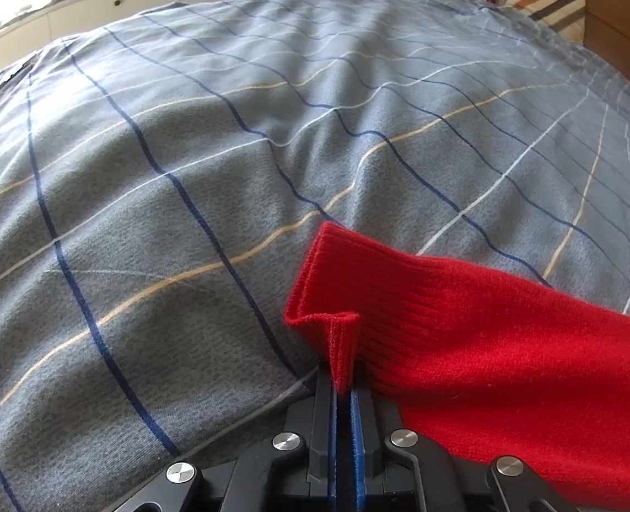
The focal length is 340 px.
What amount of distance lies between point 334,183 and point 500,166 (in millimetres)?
99

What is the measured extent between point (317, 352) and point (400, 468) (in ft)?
0.140

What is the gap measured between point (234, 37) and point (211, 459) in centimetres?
31.2

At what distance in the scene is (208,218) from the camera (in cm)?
11.2

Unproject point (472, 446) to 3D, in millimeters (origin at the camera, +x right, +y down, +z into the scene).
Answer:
(44, 53, 78)

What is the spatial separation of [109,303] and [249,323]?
4.2 centimetres

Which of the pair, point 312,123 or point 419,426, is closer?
point 419,426

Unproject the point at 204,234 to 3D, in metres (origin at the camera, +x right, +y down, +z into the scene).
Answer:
(-0.036, -0.008, 0.107)

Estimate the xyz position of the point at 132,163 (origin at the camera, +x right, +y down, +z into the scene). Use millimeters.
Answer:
(-75, -39, 121)

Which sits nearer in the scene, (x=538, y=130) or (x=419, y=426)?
(x=419, y=426)

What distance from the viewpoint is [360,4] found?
1.342 feet

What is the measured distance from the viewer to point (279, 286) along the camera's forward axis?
0.336ft

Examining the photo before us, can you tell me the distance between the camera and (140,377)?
0.245 ft

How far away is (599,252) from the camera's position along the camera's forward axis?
130 millimetres

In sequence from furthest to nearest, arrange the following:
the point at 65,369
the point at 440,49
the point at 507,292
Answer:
the point at 440,49, the point at 507,292, the point at 65,369

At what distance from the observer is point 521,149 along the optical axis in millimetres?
178

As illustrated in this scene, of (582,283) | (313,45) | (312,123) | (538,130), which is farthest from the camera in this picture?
(313,45)

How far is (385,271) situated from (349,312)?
17 mm

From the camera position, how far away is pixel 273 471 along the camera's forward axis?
0.060 metres

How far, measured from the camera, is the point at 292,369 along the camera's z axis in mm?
90

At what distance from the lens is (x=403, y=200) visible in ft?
0.425

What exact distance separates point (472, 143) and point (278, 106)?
0.356ft

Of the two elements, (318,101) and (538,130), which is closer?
(318,101)
